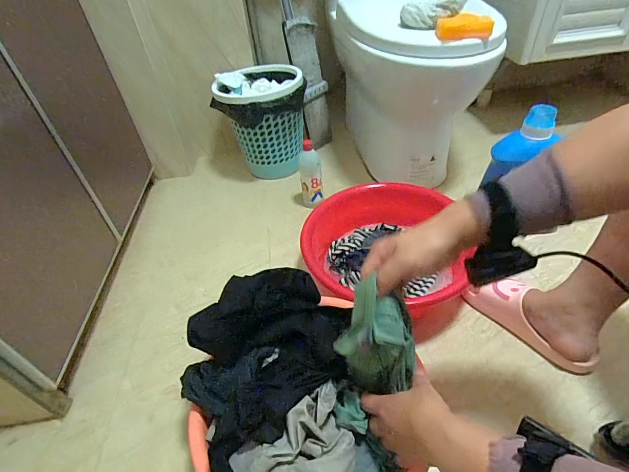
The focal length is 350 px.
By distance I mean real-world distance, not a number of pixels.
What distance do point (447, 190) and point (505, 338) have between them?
534 millimetres

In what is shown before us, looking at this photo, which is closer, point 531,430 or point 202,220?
point 531,430

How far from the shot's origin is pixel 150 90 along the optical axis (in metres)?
1.039

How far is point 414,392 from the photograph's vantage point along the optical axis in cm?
39.9

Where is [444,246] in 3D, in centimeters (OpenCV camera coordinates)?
(13.9, 1.1, 37.0)

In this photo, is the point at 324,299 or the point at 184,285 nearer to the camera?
the point at 324,299

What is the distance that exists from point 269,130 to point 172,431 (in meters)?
0.764

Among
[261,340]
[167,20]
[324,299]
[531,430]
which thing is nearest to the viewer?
[531,430]

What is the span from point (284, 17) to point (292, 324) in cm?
91.2

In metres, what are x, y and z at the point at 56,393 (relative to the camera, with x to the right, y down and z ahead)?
(-0.450, 0.275, 0.603)

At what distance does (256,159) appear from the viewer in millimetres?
1069

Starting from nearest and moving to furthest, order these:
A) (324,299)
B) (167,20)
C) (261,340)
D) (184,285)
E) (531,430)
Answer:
1. (531,430)
2. (261,340)
3. (324,299)
4. (184,285)
5. (167,20)

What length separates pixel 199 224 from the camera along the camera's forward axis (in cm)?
102.6

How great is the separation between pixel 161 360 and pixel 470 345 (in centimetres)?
61.0

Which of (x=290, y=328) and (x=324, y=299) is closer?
(x=290, y=328)

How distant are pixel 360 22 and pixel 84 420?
44.30 inches

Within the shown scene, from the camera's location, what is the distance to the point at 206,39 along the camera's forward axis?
1.055 metres

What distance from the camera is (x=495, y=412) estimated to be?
60.0cm

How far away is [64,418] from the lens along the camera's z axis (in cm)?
62.5

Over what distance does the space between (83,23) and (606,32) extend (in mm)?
1383

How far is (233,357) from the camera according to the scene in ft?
1.637

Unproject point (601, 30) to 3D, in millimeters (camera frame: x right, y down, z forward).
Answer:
(779, -559, 940)

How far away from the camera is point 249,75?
1066 mm
